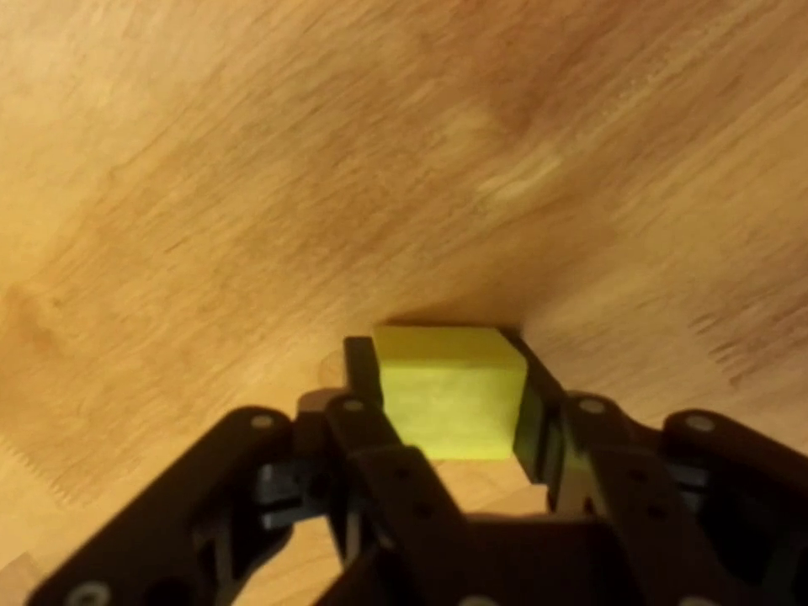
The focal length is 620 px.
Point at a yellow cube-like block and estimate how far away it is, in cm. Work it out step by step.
Position in the image: (453, 408)
Edges: (449, 459), (450, 326)
Size in the image = √((450 - 449)² + (459 - 326)²) = 133 px
True size ≈ 3.5 cm
Depth = focal length · true size / size in the image = 620 · 3.5 / 133 = 16.3 cm
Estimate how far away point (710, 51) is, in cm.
12.9
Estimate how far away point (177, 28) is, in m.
0.154
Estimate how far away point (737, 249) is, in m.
0.145
